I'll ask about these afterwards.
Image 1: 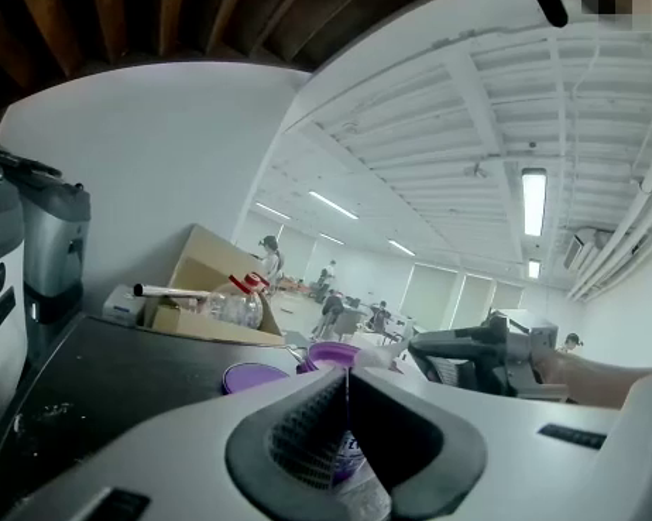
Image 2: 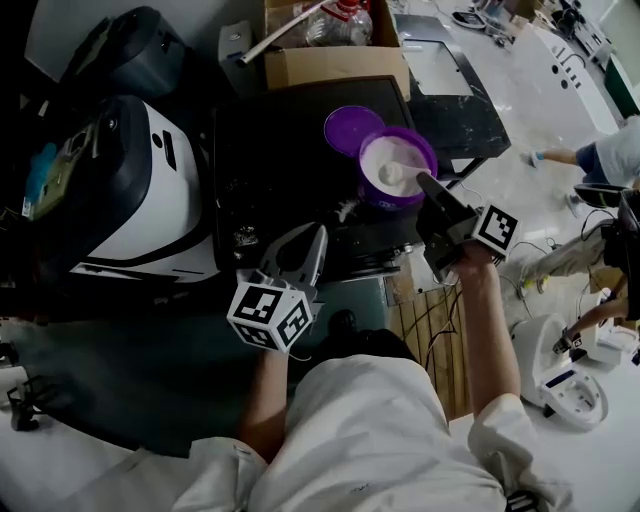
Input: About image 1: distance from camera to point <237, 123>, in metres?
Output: 1.23
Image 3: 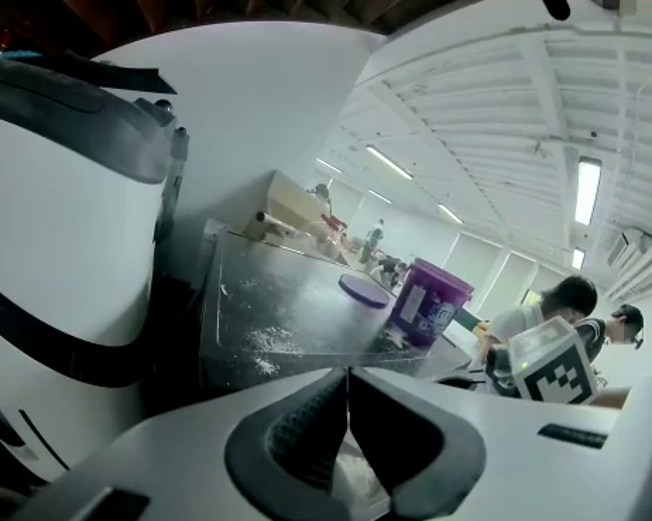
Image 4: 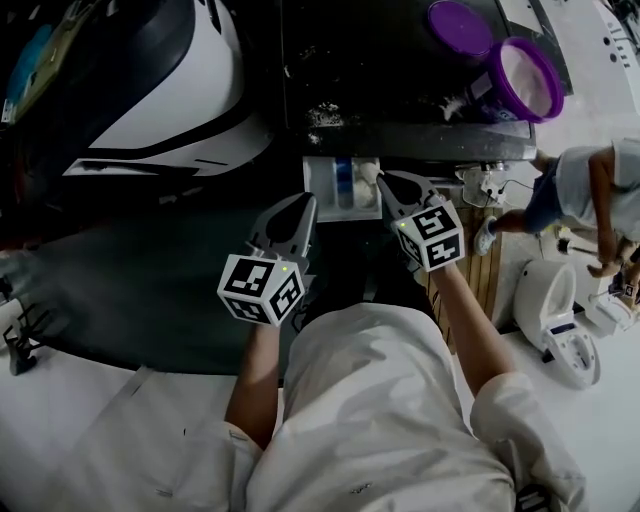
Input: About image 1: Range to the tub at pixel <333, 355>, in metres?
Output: 0.37
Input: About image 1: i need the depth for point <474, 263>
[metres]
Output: 3.97
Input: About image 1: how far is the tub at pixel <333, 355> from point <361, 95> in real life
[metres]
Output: 2.02
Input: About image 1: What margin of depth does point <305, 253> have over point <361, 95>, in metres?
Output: 3.69
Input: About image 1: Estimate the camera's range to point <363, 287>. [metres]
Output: 4.91
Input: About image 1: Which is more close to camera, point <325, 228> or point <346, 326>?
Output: point <346, 326>
